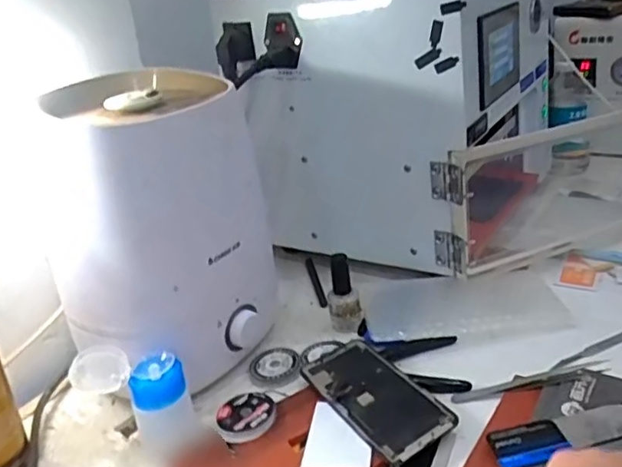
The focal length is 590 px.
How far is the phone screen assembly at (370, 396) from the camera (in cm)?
49.2
